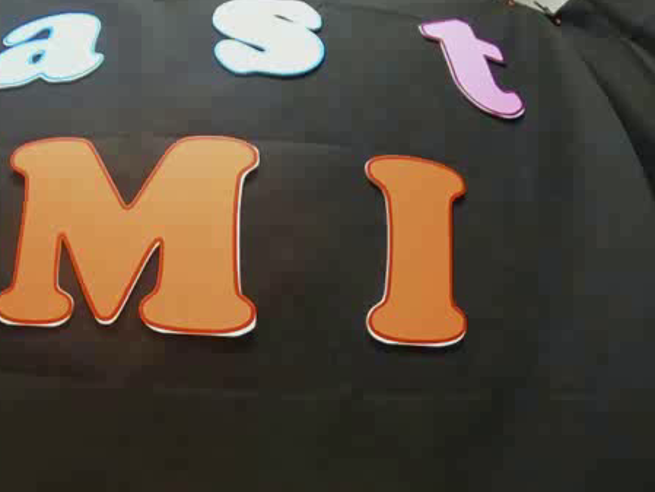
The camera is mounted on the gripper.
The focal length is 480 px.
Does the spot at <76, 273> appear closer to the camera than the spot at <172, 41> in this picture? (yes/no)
yes
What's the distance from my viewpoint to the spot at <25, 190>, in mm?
556
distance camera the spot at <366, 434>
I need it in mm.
577
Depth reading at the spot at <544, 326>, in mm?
683
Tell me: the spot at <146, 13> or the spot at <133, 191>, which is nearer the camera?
spot at <133, 191>
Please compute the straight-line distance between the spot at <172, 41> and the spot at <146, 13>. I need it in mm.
109
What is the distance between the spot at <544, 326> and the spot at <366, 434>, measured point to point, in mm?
348
